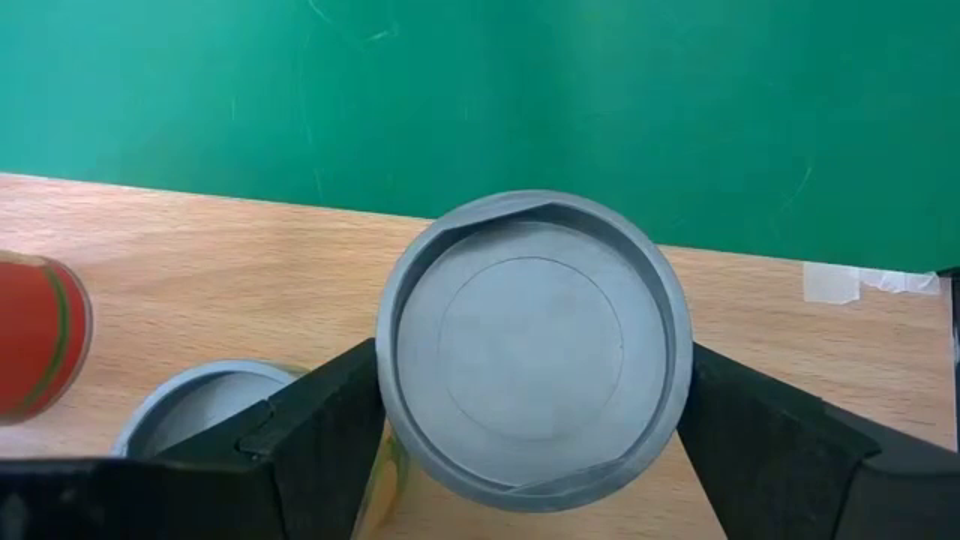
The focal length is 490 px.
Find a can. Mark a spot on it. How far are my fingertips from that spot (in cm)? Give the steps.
Where the fingertips would meet: at (529, 359), depth ≈ 11.0 cm
Can: at (534, 357), depth ≈ 9.7 cm
Ahead = object depth − fingertip depth = 9.7 − 11.0 = -1.3 cm
Right of the fingertips ≈ 0.0 cm
Down from the fingertips ≈ -0.2 cm
Total distance = √(ahead² + right² + down²) = √((-1.3)² + 0.0² + (-0.2)²) = 1.3 cm
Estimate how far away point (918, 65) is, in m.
0.216
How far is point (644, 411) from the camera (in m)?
0.093
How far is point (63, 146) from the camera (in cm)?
25.5
